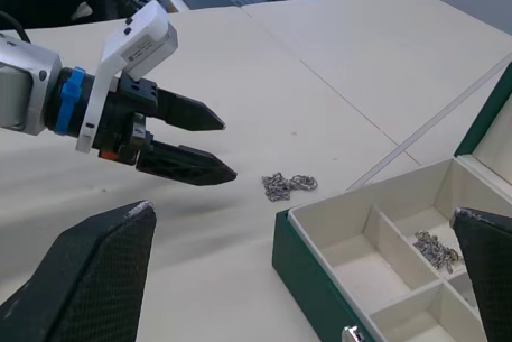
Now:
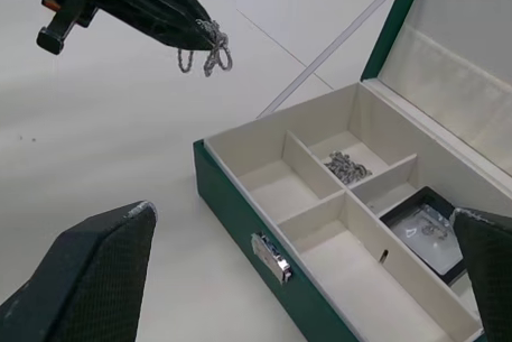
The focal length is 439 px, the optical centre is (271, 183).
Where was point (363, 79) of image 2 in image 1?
[457, 154]
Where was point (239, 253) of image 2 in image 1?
[317, 341]
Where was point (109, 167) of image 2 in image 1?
[178, 227]
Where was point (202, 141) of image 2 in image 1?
[286, 213]
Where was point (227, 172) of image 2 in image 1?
[316, 250]
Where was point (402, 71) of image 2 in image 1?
[504, 150]
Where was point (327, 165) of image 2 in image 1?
[416, 246]
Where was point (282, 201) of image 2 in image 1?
[365, 283]
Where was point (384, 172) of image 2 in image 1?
hidden
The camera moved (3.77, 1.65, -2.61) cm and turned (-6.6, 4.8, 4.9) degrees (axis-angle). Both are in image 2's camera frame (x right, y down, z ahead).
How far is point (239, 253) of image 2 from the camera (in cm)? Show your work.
Same point in image 1: (317, 341)
Lens distortion: small
Without the rotation = (317, 341) rotated by (6.6, -4.8, -4.9) degrees = (290, 282)
Disparity in x = 290 − 239 = 51 px
Pixels from centre = 290 − 271 = 19 px
Depth = (focal length × move right − pixels from centre × move ahead) ÷ disparity = (439 × 3.77 − 19 × (-2.61)) ÷ 51 = (1655.03 − (-49.59)) ÷ 51 = 1704.62 ÷ 51 = 33.4 cm
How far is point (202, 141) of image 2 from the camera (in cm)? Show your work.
Same point in image 1: (286, 213)
Lens distortion: small
Without the rotation = (286, 213) rotated by (6.6, -4.8, -4.9) degrees = (250, 163)
Disparity in x = 250 − 202 = 48 px
Pixels from centre = 250 − 271 = -21 px
Depth = (focal length × move right − pixels from centre × move ahead) ÷ disparity = (439 × 3.77 − (-21) × (-2.61)) ÷ 48 = (1655.03 − 54.81) ÷ 48 = 1600.22 ÷ 48 = 33.3 cm
